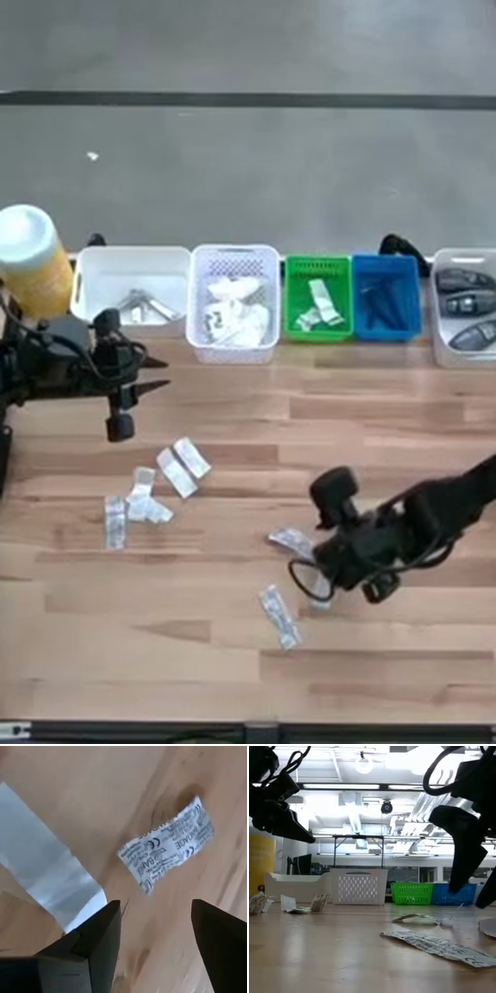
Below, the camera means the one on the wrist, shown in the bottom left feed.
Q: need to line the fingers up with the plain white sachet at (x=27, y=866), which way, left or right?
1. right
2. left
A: 2. left
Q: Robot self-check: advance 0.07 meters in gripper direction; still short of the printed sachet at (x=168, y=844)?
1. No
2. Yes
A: 1. No
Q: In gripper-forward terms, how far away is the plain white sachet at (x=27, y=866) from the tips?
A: 8 millimeters.
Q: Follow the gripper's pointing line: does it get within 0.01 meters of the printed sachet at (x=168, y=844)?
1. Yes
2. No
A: 2. No
